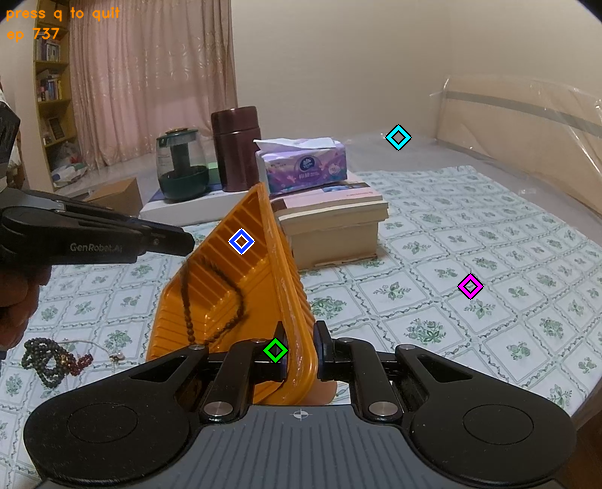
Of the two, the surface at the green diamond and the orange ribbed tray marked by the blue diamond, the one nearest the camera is the surface at the green diamond.
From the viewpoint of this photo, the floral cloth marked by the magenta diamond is 15 inches away.
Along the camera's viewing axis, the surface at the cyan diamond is 56 inches out.
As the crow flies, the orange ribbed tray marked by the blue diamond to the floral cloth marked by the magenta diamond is 13 inches.
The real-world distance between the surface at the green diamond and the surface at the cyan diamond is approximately 64 inches.
